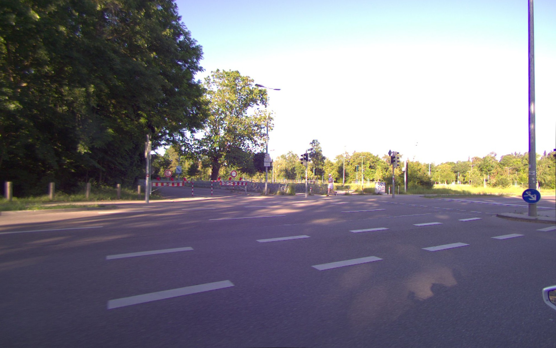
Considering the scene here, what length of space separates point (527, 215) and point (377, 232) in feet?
26.0

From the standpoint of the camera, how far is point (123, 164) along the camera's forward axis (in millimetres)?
20464

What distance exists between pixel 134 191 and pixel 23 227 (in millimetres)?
11737

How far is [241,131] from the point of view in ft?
197

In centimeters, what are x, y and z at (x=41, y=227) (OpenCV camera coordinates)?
(-598, 123, 714)

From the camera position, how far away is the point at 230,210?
1127cm

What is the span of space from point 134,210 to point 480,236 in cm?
1117

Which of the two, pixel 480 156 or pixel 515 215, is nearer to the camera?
pixel 515 215

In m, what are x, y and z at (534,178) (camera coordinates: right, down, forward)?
(48.18, 0.37, 54.08)

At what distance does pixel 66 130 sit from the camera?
645 inches

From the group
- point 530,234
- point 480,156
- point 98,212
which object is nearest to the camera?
point 530,234

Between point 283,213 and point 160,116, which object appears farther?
point 160,116

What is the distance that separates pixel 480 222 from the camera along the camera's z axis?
10.1 metres

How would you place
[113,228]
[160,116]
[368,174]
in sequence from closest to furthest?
[113,228], [160,116], [368,174]

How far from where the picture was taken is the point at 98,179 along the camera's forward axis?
20073mm

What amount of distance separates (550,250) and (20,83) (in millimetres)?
19431

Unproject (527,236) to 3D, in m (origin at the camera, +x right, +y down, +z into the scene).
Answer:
(6.69, 1.57, 7.71)

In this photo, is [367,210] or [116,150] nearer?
[367,210]

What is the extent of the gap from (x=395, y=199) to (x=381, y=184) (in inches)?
443

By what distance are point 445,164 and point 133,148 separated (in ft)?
256

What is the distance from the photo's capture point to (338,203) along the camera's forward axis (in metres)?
15.8

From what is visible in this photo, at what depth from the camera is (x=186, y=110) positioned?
23.5 metres

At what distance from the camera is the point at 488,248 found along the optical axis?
6.22m
